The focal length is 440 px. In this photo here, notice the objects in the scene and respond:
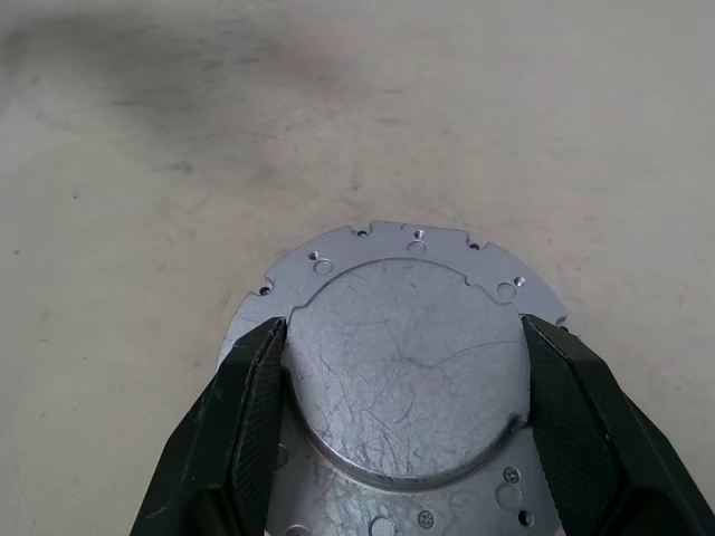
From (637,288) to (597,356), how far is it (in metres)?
0.081

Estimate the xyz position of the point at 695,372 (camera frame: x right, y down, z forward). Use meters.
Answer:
(0.101, 0.031, 0.128)

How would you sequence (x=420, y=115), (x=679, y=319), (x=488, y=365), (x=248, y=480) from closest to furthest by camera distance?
(x=248, y=480)
(x=488, y=365)
(x=679, y=319)
(x=420, y=115)

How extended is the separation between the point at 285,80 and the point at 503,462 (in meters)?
0.194

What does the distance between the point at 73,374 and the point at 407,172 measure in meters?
0.136

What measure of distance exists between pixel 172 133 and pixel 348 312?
0.468 ft

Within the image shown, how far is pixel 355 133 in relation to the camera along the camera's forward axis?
0.193 metres

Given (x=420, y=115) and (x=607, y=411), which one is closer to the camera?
(x=607, y=411)

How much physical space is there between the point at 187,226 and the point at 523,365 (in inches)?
5.06

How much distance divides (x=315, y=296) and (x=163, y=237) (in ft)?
0.282

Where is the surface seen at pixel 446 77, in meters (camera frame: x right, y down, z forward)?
(0.046, -0.092, 0.214)

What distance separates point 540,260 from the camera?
0.154 meters

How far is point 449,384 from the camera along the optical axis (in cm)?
9.4

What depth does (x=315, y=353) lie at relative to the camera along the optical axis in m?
0.099

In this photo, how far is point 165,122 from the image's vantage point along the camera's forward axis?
0.203 meters

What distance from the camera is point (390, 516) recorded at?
0.081 m

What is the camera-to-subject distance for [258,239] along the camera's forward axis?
0.536ft

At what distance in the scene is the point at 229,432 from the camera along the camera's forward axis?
2.65 inches

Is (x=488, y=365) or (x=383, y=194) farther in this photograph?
(x=383, y=194)

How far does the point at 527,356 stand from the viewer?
9.7 centimetres

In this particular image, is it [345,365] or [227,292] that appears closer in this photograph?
[345,365]

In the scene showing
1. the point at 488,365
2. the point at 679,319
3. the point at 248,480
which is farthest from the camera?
the point at 679,319

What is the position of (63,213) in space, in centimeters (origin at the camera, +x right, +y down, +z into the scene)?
(-11.5, -2.1, 17.4)
